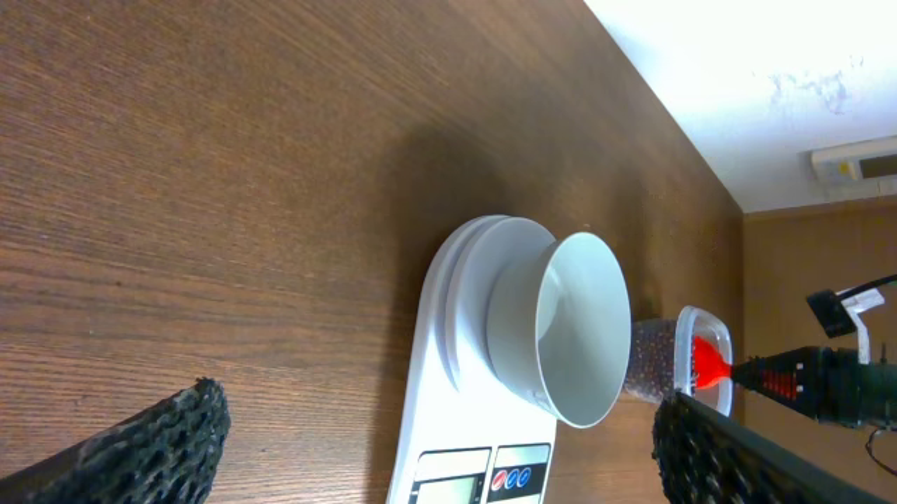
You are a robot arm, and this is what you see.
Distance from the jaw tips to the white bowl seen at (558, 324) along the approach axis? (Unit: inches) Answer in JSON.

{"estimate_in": 8.1}

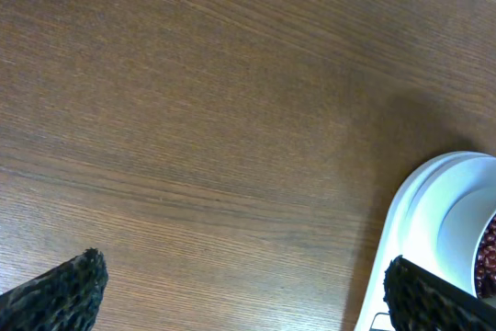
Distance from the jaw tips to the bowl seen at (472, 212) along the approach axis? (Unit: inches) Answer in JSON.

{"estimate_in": 4.7}

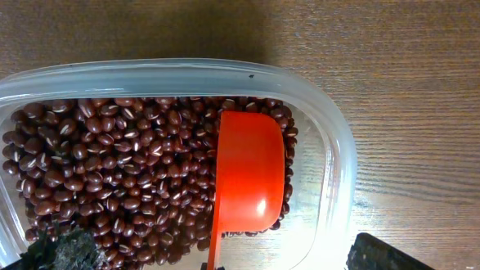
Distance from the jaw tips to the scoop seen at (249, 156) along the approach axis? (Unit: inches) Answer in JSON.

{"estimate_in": 1.0}

